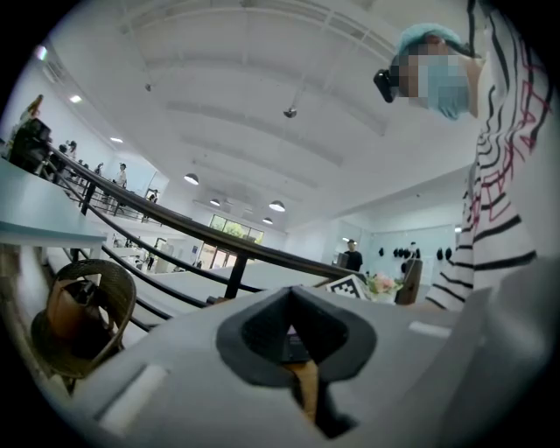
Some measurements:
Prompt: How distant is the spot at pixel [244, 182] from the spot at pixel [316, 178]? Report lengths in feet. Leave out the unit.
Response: 10.2

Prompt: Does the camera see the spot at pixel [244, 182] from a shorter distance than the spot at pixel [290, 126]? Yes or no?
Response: no

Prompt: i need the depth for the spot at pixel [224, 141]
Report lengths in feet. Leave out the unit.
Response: 13.5

